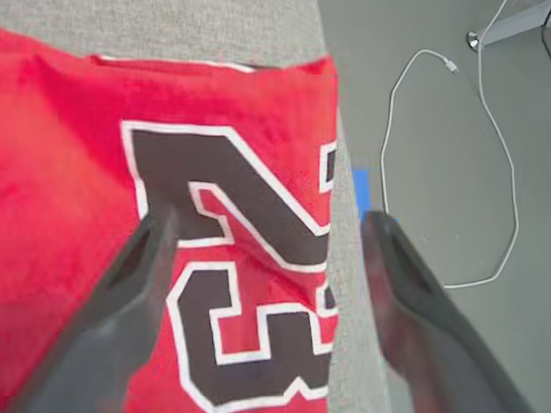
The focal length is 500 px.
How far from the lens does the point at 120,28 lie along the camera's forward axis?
182 mm

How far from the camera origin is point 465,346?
3.08 inches

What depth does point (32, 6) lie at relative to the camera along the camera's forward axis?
0.163 metres

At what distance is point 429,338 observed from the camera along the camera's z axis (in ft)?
0.266

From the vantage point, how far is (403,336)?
0.086 meters

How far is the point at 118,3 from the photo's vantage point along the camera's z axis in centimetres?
18.3

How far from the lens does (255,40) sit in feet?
0.729
